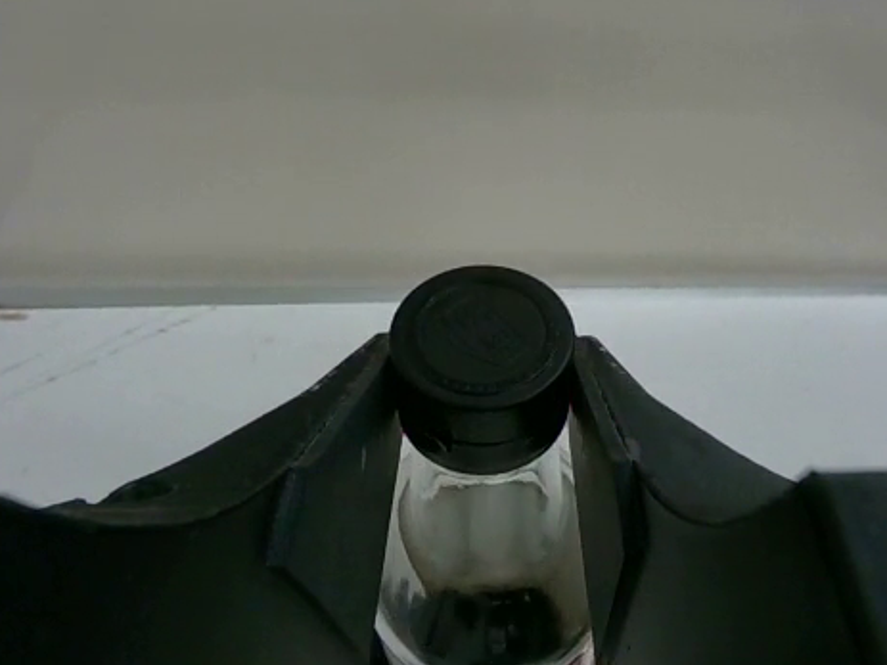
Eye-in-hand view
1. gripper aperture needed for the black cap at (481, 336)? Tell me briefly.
Close to 27mm.
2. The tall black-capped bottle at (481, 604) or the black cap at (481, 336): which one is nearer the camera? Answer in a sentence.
The black cap is nearer the lens.
